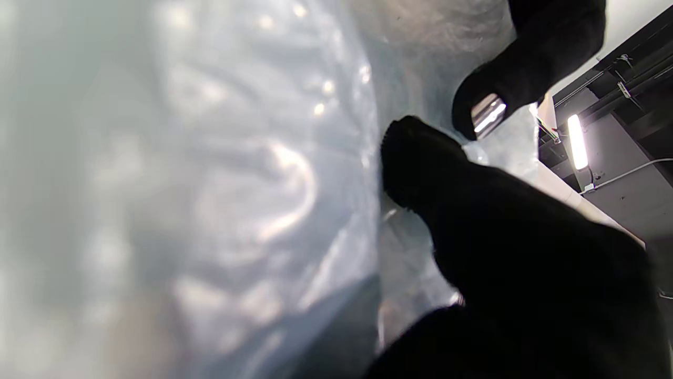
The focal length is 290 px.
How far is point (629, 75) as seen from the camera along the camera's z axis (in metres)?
3.62

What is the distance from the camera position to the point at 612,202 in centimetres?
292.3

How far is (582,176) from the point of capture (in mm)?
3194

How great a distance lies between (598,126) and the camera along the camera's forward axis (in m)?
3.39

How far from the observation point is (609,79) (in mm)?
3793

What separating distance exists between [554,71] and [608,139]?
4.33 meters

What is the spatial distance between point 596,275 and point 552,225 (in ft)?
0.04

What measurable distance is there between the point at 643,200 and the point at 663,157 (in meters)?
0.50

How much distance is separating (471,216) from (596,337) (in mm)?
31

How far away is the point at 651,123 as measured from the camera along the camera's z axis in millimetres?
3112

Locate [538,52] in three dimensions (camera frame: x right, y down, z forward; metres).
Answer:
(0.087, -0.059, 0.122)

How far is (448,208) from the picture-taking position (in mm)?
76

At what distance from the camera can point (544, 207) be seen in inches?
2.44

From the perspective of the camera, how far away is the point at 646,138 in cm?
301.5

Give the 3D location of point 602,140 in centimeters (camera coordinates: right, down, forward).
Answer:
(305.5, -55.2, 325.2)

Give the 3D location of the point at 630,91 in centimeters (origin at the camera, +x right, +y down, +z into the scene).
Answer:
(356.8, -117.5, 340.6)
